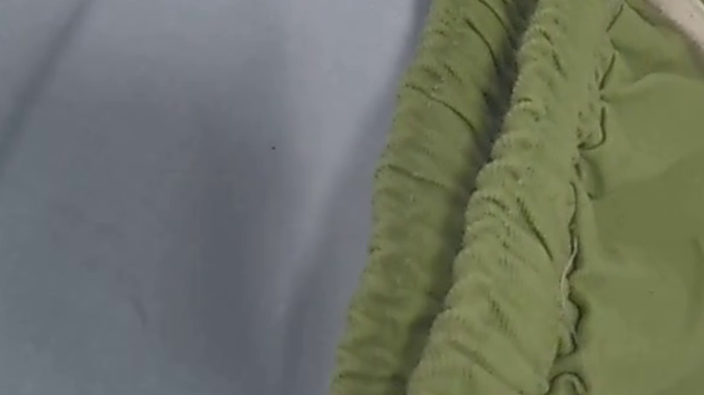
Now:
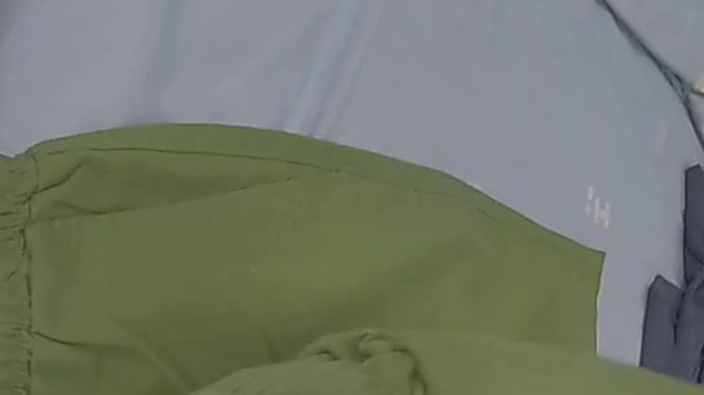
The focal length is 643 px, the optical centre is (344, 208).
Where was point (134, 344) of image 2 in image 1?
out of view
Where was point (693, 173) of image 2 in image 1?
out of view
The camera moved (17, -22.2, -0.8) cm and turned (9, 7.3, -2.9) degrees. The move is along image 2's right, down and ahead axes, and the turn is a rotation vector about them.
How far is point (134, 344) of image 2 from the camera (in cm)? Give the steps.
Same point in image 1: out of view, so can't triangulate
Depth by eye ≈ 22.7 cm
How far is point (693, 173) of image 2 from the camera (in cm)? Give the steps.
Same point in image 1: out of view, so can't triangulate
Depth by eye ≈ 79.6 cm
